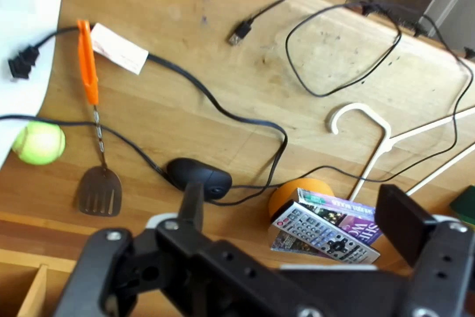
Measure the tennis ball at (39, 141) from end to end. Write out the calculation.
Actual size ≈ 5.9 cm
Edge pixels: (35, 165), (43, 122)
Size in pixels = √((43 − 35)² + (165 − 122)²) = 44 px
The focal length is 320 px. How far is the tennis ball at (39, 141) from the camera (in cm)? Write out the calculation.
Depth = focal length × actual size ÷ size in pixels = 320 × 5.9 ÷ 44 = 42.9 cm
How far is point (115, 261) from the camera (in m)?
0.095
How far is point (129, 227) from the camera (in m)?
0.591
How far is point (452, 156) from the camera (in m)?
0.540
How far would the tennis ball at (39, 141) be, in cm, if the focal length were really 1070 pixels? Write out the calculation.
Depth = focal length × actual size ÷ size in pixels = 1070 × 5.9 ÷ 44 = 143.5 cm
